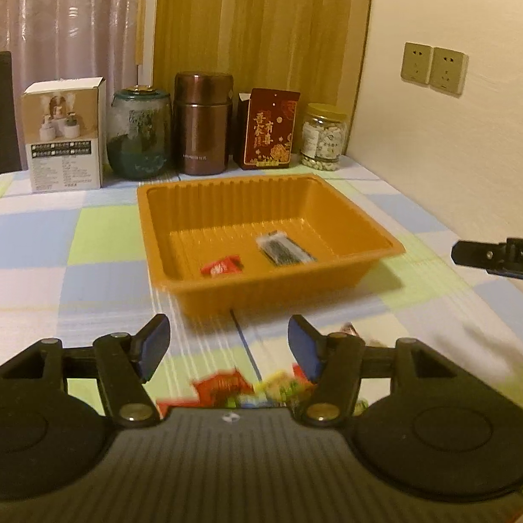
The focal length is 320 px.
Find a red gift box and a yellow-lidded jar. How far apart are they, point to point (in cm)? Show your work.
Red gift box: pixel (267, 128), depth: about 59.4 cm
Yellow-lidded jar: pixel (324, 137), depth: about 63.8 cm
Gap across the image: about 12.8 cm
Depth gap = 63.8 - 59.4 = 4.4 cm
Distance = sqrt(gap across the image^2 + depth gap^2) = sqrt(12.8^2 + 4.4^2) = 13.5 cm
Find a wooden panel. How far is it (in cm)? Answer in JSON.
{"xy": [260, 28], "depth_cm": 55.8}
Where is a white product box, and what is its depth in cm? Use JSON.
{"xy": [63, 135], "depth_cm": 45.0}
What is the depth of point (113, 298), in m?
0.314
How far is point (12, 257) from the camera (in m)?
0.344
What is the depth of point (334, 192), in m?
0.428
